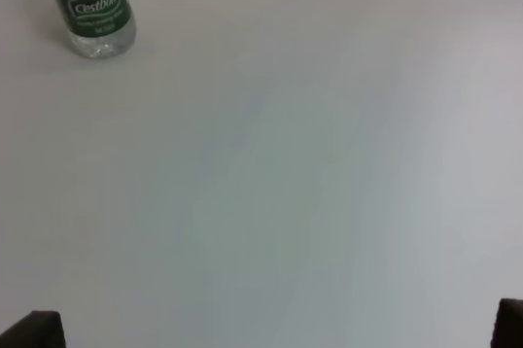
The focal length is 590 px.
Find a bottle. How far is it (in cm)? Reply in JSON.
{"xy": [94, 13], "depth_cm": 44.5}
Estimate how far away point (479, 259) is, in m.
0.37
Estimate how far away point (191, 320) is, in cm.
34.7
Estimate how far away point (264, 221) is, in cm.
38.8
